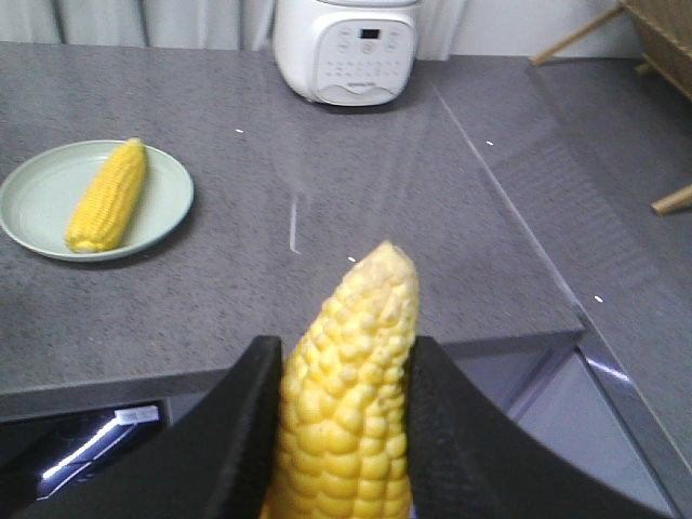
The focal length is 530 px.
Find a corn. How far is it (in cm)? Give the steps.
Position in the image: (340, 456)
Edges: (283, 378), (404, 382)
Span in the image = sqrt((404 - 283)**2 + (382 - 378)**2) = 121 px
True span ~ 2.3 cm
Distance from the camera = focal length * true span / span in the image = 530 * 2.3 / 121 = 10.1 cm
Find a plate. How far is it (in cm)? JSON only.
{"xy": [41, 194], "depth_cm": 61.2}
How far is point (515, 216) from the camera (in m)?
0.720
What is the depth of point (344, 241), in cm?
64.0
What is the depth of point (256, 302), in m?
0.557
